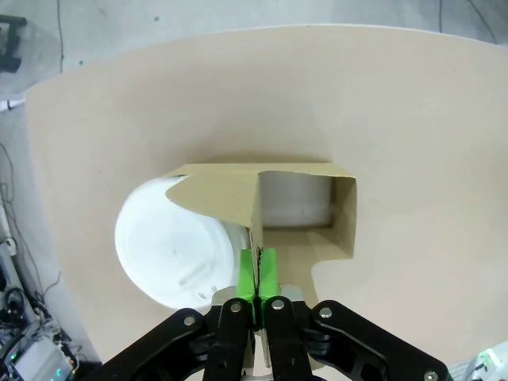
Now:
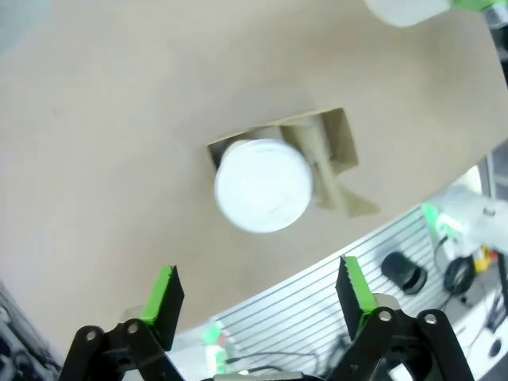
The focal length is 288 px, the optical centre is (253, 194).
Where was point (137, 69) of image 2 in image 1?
[368, 179]
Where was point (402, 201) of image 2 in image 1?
[479, 351]
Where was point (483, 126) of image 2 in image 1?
out of view
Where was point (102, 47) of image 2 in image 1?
[339, 127]
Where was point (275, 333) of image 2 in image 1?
out of view
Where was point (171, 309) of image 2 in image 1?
on the gripper
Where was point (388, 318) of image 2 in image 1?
on the gripper
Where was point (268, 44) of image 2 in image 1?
[478, 207]
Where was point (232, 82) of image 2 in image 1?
[439, 233]
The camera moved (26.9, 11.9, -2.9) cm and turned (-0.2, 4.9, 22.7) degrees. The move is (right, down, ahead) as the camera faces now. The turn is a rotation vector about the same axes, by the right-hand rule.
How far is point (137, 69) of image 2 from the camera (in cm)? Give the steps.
Same point in image 1: (368, 179)
Lens distortion: too large to triangulate
Depth by eye ≈ 37.8 cm
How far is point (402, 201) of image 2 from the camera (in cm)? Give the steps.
Same point in image 1: (479, 351)
Lens distortion: too large to triangulate
Depth by eye ≈ 49.0 cm
